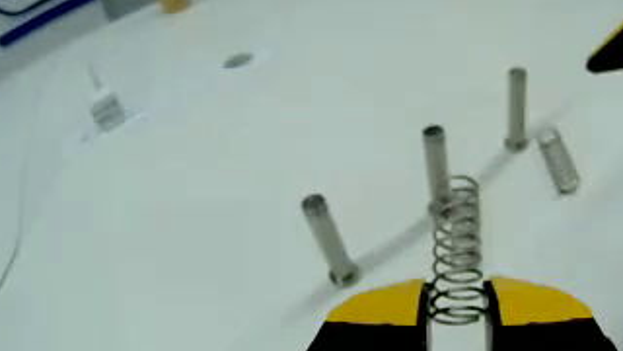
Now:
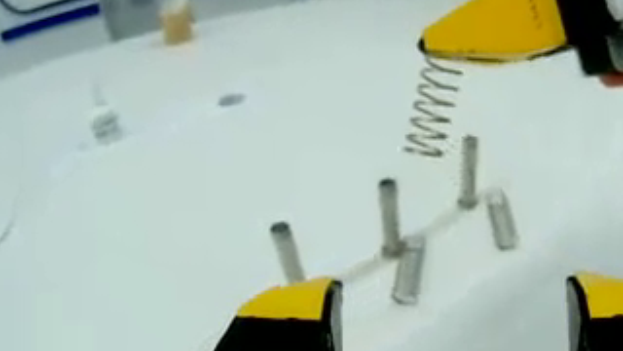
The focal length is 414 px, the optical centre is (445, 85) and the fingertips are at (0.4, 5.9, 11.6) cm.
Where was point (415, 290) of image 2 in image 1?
[475, 250]
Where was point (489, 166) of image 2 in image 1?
[534, 100]
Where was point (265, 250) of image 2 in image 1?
[300, 228]
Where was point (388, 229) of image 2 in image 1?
[436, 183]
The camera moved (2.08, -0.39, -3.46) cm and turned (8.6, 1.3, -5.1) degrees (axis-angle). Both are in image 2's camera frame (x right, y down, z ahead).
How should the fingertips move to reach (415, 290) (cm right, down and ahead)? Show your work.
In image 1: (475, 250)
Lens distortion: too large to triangulate
Depth by eye ≈ 23.0 cm
Right of the camera ≈ -1.9 cm
Down from the camera ≈ 12.5 cm
From the fingertips = (right, down, depth) − fingertips = (-1.9, 12.5, 23.0) − (0.4, 5.9, 11.6) = (-2.3, 6.6, 11.4) cm
Would closing now pinch that exact spot? no
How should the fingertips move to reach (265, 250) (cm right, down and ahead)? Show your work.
In image 1: (300, 228)
Lens distortion: too large to triangulate
Depth by eye ≈ 25.4 cm
Right of the camera ≈ -12.6 cm
Down from the camera ≈ 11.5 cm
From the fingertips = (right, down, depth) − fingertips = (-12.6, 11.5, 25.4) − (0.4, 5.9, 11.6) = (-13.0, 5.6, 13.8) cm
Would closing now pinch that exact spot? no
